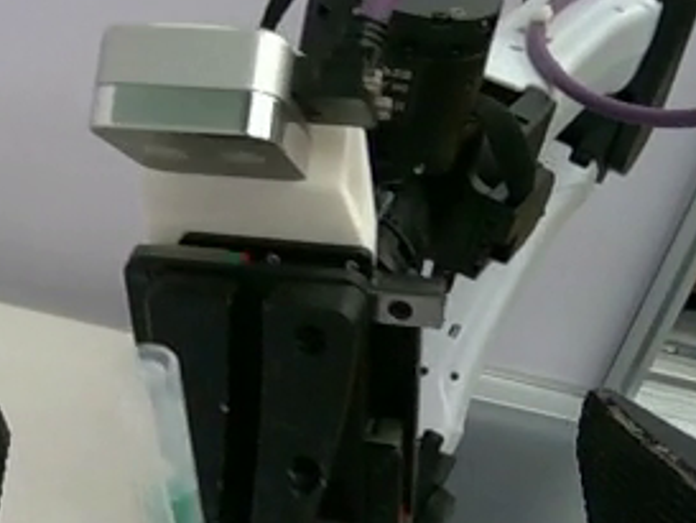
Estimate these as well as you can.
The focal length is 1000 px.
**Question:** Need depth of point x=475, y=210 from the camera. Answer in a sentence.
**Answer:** The camera is separated from point x=475, y=210 by 36.2 cm.

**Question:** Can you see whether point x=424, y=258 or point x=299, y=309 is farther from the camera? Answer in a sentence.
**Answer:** In this photo, of point x=424, y=258 and point x=299, y=309, the more distant one is point x=424, y=258.

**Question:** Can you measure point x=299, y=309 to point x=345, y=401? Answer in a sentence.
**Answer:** distance from point x=299, y=309 to point x=345, y=401 is roughly 2.4 cm

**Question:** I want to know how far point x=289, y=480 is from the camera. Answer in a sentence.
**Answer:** The depth at point x=289, y=480 is 23.7 cm.

